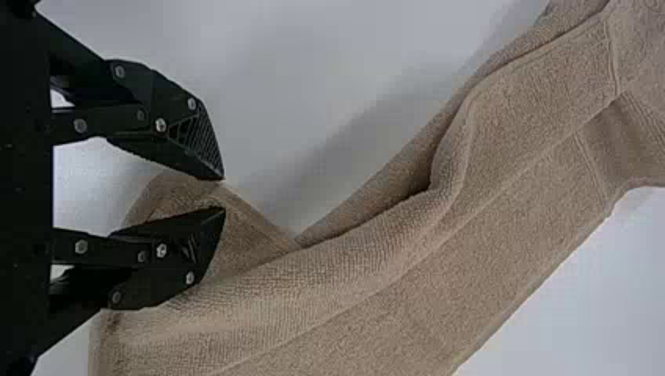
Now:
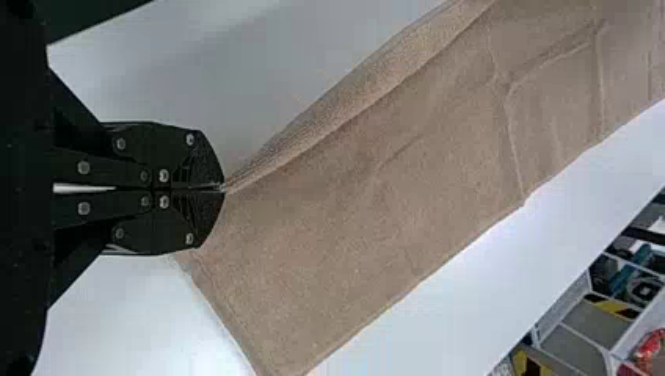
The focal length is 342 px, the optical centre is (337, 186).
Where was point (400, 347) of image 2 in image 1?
out of view
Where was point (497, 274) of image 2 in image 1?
[624, 300]
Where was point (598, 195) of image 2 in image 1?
out of view
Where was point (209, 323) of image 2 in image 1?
out of view
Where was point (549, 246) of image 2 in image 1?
out of view
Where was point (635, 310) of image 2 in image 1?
out of view
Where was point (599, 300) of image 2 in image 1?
out of view
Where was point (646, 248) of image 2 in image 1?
out of view
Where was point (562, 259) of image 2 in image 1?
out of view
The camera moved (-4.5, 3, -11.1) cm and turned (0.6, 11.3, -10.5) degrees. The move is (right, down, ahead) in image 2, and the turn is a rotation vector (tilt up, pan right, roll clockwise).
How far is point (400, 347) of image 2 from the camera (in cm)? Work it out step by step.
Match in image 1: out of view, so can't triangulate
Depth: about 41.7 cm
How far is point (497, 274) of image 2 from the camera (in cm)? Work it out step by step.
Match in image 1: (624, 300)
Lens distortion: small
Without the rotation = (624, 300) rotated by (-0.6, -11.3, 10.5) degrees = (504, 329)
Shift in y = 329 - 274 = 55 px
Pixels from centre = 329 - 186 = 143 px
Depth = (focal length * move down - pixels from centre * move ahead) / shift = (342 * 3 - 143 * (-11.1)) / 55 = (1026 - (-1587.3)) / 55 = 2613.3 / 55 = 47.5 cm
